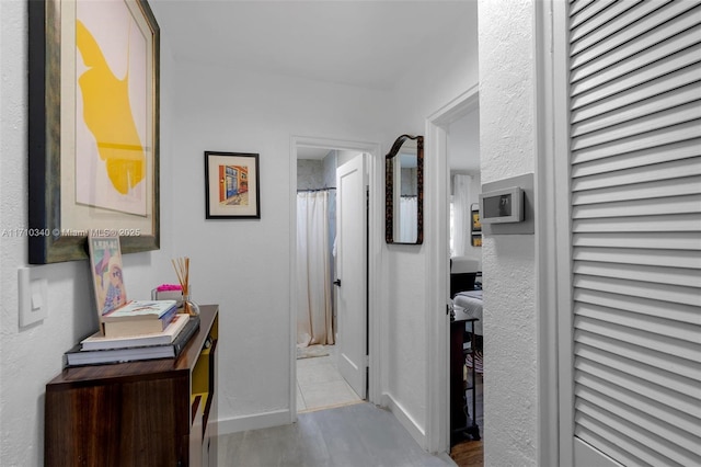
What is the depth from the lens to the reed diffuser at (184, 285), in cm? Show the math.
Edge pixels: (180, 257), (191, 315)
True size across the line of sight ≈ 23.9 cm
Size in the image = √((191 - 180)² + (315 - 257)²) = 59 px
Focal length ≈ 330 px
Depth = focal length × true size / size in the image = 330 × 23.9 / 59 = 133.7 cm
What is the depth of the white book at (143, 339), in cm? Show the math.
Edge pixels: (81, 350), (184, 326)
True size across the line of sight ≈ 27.4 cm
Size in the image = √((184 - 81)² + (350 - 326)²) = 106 px
Depth = focal length × true size / size in the image = 330 × 27.4 / 106 = 85.3 cm
